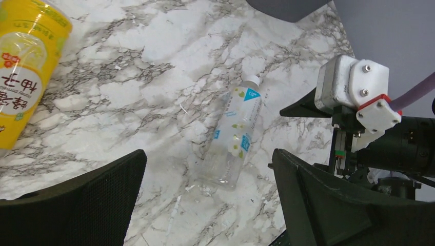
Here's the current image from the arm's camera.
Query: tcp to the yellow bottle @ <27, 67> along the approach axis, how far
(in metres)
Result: 0.125 metres
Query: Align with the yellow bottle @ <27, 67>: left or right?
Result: left
